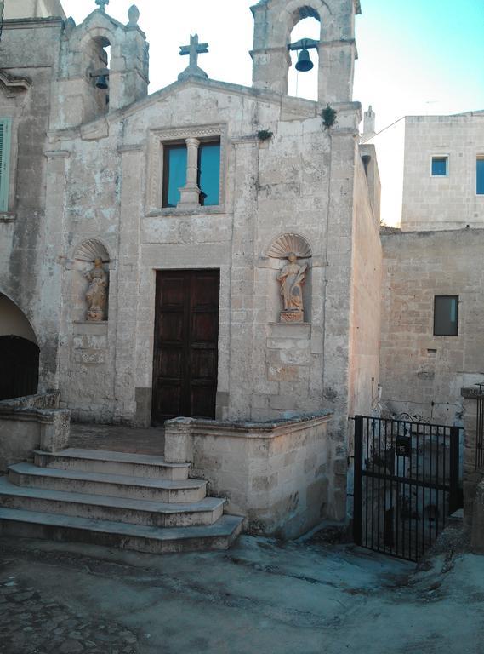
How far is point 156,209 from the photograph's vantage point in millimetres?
9961

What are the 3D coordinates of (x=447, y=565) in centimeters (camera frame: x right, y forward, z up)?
(197, 530, -228)

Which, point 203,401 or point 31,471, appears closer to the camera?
point 31,471

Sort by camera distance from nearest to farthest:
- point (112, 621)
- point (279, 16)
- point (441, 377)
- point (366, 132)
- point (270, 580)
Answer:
point (112, 621) → point (270, 580) → point (279, 16) → point (441, 377) → point (366, 132)

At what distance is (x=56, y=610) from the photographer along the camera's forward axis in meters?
4.47

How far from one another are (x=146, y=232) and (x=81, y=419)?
3.57m

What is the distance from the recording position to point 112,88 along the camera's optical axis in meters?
10.4

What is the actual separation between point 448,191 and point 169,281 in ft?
52.4

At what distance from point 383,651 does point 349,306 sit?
5.74 m

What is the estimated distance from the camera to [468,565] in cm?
503

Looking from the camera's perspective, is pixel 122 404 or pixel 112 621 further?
pixel 122 404

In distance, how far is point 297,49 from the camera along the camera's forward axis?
9.70 metres

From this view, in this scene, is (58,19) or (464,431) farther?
(58,19)

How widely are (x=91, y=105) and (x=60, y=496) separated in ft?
25.1

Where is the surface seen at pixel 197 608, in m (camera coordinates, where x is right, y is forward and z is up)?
(-0.36, 4.54, -2.30)

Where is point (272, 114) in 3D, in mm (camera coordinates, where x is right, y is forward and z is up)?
(519, 9383, 3599)

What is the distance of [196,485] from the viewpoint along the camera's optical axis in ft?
21.5

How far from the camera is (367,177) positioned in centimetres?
1340

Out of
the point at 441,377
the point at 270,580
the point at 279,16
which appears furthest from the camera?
the point at 441,377

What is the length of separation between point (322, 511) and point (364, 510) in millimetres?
1830

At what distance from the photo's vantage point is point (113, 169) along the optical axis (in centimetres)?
1017

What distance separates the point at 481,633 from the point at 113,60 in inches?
418

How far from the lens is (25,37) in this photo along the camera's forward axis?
10.9m
